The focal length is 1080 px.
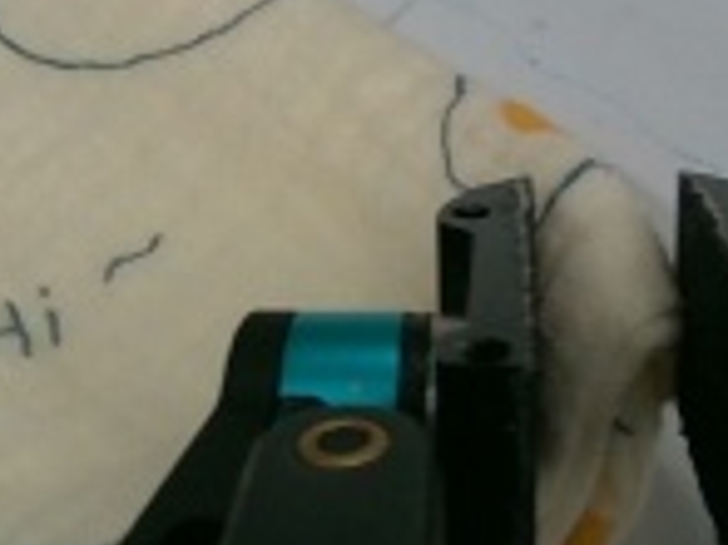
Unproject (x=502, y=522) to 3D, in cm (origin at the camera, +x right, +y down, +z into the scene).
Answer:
(0.9, 1.7, 7.2)

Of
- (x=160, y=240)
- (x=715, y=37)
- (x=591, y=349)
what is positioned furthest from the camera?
(x=715, y=37)

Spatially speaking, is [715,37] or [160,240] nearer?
[160,240]

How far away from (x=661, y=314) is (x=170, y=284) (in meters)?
0.047

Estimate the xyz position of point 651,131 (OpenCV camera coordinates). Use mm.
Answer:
(36, -18, 130)

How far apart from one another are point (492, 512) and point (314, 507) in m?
0.015

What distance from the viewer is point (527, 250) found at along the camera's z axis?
8.5 centimetres

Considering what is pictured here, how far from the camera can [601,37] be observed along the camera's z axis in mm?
138

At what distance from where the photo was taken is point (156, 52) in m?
0.126

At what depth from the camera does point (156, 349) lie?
104 mm

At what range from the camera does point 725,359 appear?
0.264 ft

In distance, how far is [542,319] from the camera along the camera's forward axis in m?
0.094

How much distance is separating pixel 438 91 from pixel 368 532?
0.059 metres

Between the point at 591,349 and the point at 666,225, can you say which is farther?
the point at 666,225

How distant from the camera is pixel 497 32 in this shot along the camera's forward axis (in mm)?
144

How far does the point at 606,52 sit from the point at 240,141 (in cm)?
5.1

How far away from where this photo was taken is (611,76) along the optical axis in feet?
0.442

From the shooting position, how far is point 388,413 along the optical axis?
7.0cm

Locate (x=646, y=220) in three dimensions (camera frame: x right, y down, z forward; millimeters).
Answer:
(26, -5, 97)

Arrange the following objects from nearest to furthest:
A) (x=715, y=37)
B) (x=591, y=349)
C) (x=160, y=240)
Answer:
(x=591, y=349) → (x=160, y=240) → (x=715, y=37)

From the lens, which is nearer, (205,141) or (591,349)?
(591,349)

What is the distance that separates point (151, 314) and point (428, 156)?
3.1cm

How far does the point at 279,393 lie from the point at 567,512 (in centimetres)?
2.7
